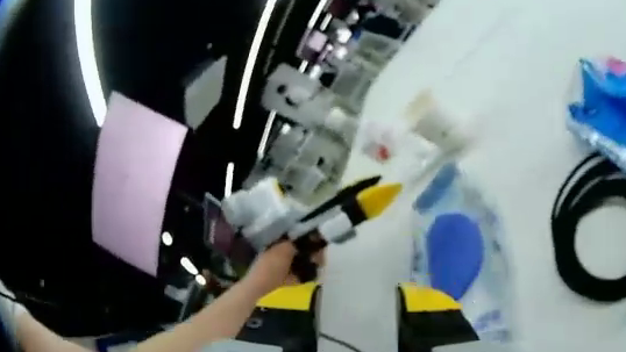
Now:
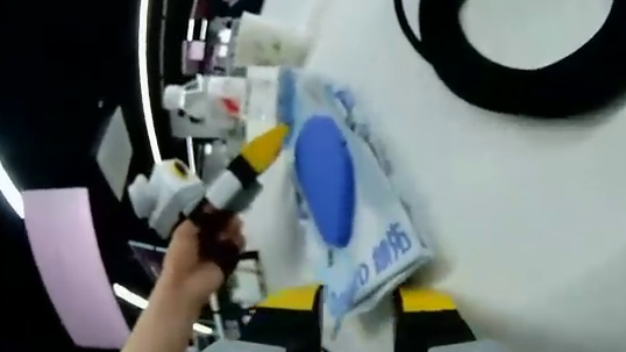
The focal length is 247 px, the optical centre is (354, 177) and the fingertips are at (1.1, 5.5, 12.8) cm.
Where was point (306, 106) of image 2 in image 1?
[458, 201]
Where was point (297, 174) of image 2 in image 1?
[429, 242]
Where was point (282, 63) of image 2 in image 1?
[441, 145]
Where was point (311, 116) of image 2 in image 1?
[460, 213]
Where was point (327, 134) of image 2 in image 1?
[471, 234]
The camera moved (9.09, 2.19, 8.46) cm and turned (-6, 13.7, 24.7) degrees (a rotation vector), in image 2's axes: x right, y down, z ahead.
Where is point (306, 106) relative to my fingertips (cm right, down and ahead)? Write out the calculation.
Match in image 1: (458, 201)
Lens distortion: too large to triangulate
Depth ≈ 20.3 cm
Right of the camera ≈ -4.1 cm
Down from the camera ≈ -6.2 cm
From the fingertips = (right, down, depth) - fingertips = (-4.1, -6.2, 20.3) - (1.1, 5.5, 12.8) = (-5.2, -11.7, 7.5) cm
If I closed now, would that point be between the fingertips? no
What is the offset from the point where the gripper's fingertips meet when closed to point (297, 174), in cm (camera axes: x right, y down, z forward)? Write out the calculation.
Match in image 1: (429, 242)
Lens distortion: too large to triangulate
Depth ≈ 22.8 cm
Right of the camera = (x - centre x) * depth / focal length = (297 - 354) * 22.8 / 247 = -5.3 cm
Down from the camera = (y - centre y) * depth / focal length = (174 - 177) * 22.8 / 247 = -0.3 cm
From the fingertips = (right, down, depth) - fingertips = (-5.3, -0.3, 22.8) - (1.1, 5.5, 12.8) = (-6.4, -5.8, 10.0) cm
If I closed now, would that point be between the fingertips? no
